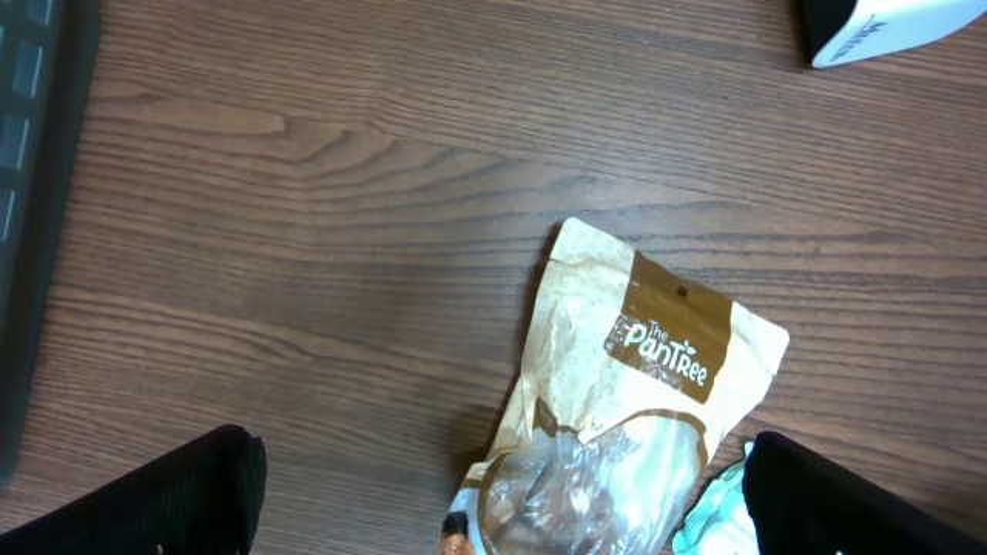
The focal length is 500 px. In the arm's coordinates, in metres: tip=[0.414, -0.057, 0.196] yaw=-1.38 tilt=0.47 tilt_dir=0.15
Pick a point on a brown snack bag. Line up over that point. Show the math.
Brown snack bag: pixel (653, 359)
Spot straight below the gripper: (486, 341)
Error right in the image ≈ 0.086 m
Error up in the image ≈ -0.005 m
Image right, in the arm's axes = (cos(yaw), sin(yaw)) = (cos(-1.38), sin(-1.38)) = (0.190, -0.982)
Image up, in the arm's axes = (-sin(yaw), cos(yaw)) = (0.982, 0.190)
Move = error right * image right + error up * image up = 0.086 * (0.190, -0.982) + (-0.005) * (0.982, 0.190) = (0.011, -0.085) m
Target = tip + move = (0.414, -0.057) + (0.011, -0.085) = (0.425, -0.142) m
Distance to move = sqrt(0.011^2 + (-0.085)^2) = 0.086 m
Lined up before moving (within 0.02 m)? 0.086 >= 0.02, so no
